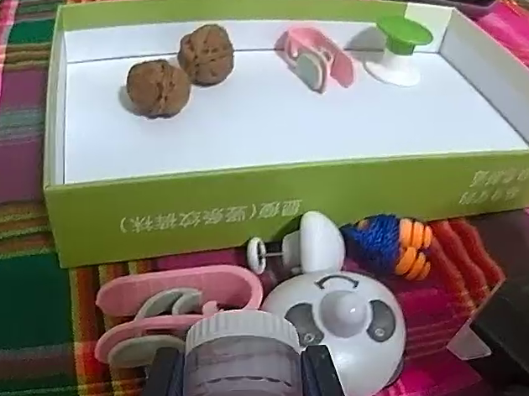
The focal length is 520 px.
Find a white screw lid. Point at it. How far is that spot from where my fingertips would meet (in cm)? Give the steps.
Where the fingertips would meet: at (240, 365), depth ≈ 13.1 cm
White screw lid: at (244, 326), depth ≈ 11.1 cm
Ahead = object depth − fingertip depth = 11.1 − 13.1 = -2.0 cm
Right of the fingertips ≈ 0.1 cm
Down from the fingertips ≈ -1.4 cm
Straight-line distance = √(ahead² + right² + down²) = √((-2.0)² + 0.1² + (-1.4)²) = 2.4 cm
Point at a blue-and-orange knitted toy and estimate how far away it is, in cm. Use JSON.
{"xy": [389, 244], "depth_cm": 16.9}
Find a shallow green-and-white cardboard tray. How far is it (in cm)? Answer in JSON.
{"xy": [309, 202], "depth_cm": 16.9}
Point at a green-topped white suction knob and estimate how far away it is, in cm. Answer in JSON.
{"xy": [397, 51], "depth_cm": 26.4}
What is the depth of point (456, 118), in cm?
25.5
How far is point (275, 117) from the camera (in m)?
0.236
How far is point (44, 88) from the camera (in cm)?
23.9
